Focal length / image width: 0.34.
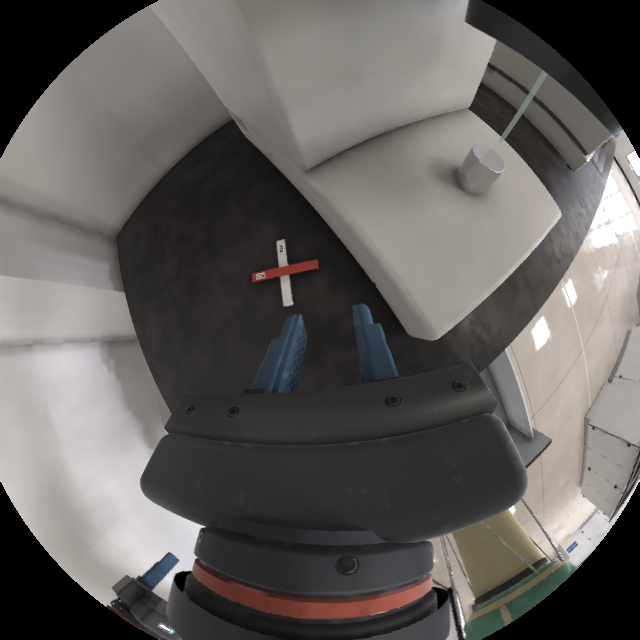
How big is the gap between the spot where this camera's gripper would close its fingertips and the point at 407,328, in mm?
137

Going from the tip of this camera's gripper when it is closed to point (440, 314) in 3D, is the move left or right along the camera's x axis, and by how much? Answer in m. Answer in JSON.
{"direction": "right", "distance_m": 0.104}

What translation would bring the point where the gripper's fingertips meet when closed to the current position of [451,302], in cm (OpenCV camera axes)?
(11.6, -1.8, 2.3)

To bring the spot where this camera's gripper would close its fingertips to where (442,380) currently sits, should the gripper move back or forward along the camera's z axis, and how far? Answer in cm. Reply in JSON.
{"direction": "back", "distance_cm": 9.6}

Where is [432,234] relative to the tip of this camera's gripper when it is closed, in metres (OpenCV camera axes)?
(0.103, -0.084, 0.026)

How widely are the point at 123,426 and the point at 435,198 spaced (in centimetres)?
80.2

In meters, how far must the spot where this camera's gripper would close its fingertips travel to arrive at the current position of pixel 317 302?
0.147

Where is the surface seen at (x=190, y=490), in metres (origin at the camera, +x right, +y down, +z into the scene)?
(-0.034, 0.045, 0.037)

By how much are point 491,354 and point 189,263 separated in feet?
1.737

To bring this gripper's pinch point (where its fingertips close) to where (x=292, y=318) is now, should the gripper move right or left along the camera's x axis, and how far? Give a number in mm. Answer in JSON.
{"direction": "left", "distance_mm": 25}

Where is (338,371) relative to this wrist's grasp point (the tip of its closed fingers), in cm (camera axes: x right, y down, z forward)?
(1.9, 6.9, 13.8)

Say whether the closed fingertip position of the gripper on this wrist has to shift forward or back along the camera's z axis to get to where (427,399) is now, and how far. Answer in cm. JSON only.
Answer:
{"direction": "back", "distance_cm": 10.0}

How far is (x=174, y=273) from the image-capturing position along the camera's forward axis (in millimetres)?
342

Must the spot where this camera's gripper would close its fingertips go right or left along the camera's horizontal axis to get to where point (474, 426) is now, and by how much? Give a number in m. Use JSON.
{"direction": "right", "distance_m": 0.032}

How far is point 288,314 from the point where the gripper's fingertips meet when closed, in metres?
0.159

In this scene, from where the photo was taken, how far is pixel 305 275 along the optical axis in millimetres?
300

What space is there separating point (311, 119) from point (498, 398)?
0.679 m

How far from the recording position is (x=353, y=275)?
0.950ft

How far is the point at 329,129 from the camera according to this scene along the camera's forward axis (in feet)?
0.495

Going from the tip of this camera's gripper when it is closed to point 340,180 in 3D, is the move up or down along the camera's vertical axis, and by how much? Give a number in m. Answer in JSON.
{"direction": "up", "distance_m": 0.148}
